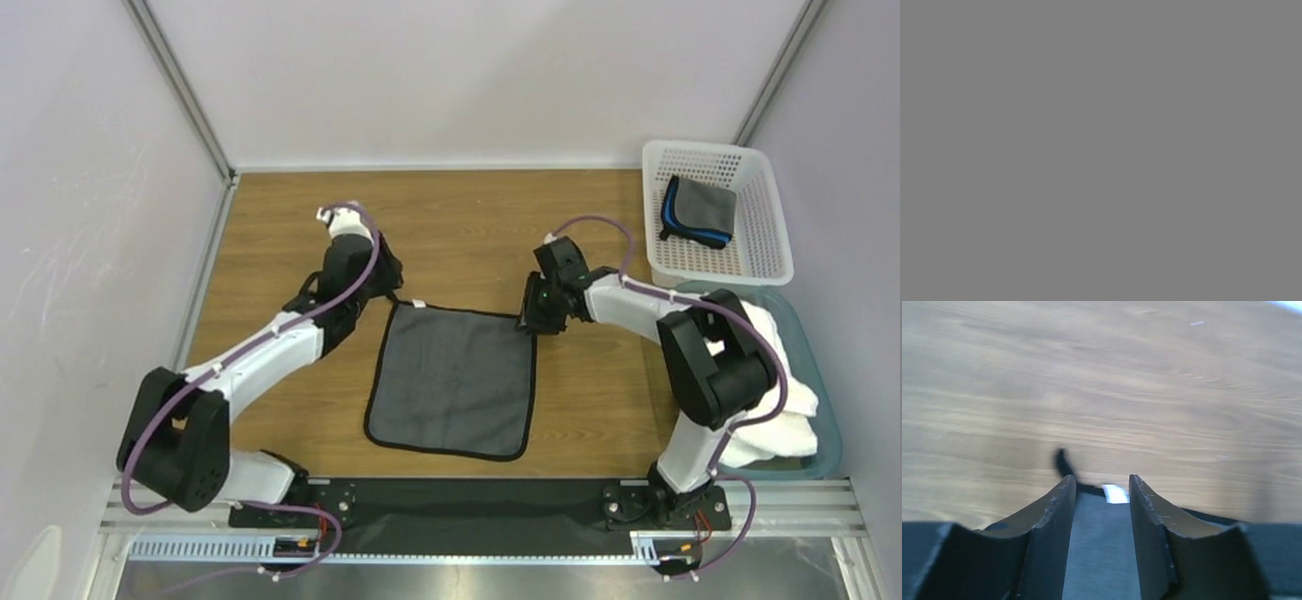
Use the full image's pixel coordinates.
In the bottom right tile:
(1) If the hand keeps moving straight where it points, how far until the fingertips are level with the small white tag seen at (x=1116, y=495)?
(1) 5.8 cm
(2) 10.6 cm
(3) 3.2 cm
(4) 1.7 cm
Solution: (1) 5.8 cm
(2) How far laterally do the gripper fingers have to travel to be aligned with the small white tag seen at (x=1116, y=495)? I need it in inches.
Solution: 0.7 in right
